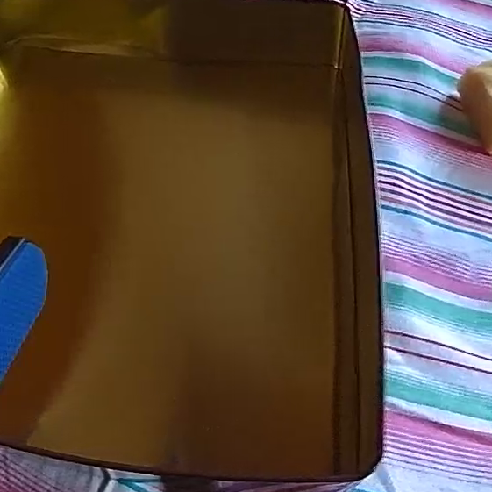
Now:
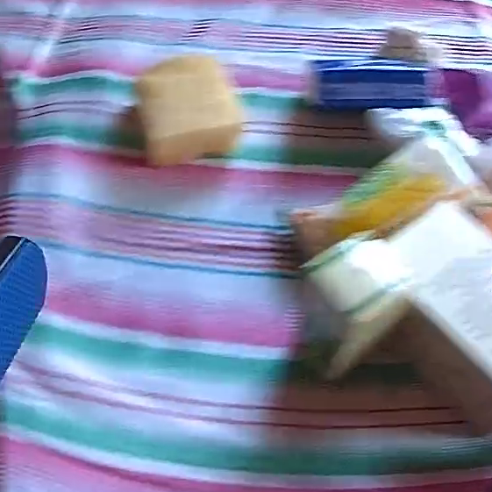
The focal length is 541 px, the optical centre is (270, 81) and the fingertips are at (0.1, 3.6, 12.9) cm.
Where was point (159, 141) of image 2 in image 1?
out of view
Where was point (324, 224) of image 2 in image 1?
out of view
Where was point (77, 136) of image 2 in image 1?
[406, 112]
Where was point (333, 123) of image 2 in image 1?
out of view
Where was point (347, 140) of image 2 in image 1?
out of view
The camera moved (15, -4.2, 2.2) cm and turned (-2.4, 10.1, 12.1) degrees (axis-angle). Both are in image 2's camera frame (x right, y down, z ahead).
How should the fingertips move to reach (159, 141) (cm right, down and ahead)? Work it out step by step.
In image 1: out of view, so can't triangulate
Depth by eye ≈ 29.2 cm
Right of the camera = (x − centre x) × depth / focal length = (159 − 270) × 29.2 / 541 = -6.0 cm
Down from the camera = (y − centre y) × depth / focal length = (141 − 81) × 29.2 / 541 = 3.2 cm
From the fingertips = (right, down, depth) − fingertips = (-6.0, 3.2, 29.2) − (0.1, 3.6, 12.9) = (-6.1, -0.4, 16.3) cm
If I closed now, would that point be between the fingertips? no
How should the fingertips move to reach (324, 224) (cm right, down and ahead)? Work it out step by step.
In image 1: out of view, so can't triangulate
Depth by eye ≈ 26.2 cm
Right of the camera ≈ 2.7 cm
Down from the camera ≈ 7.1 cm
From the fingertips = (right, down, depth) − fingertips = (2.7, 7.1, 26.2) − (0.1, 3.6, 12.9) = (2.6, 3.5, 13.3) cm
If I closed now, would that point be between the fingertips? no
